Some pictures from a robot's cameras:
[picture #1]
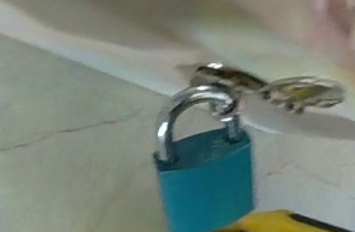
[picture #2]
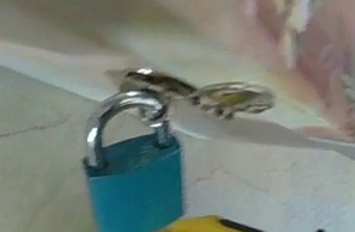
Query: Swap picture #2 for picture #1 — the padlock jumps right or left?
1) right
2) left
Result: 1
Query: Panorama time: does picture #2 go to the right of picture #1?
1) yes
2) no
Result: 1
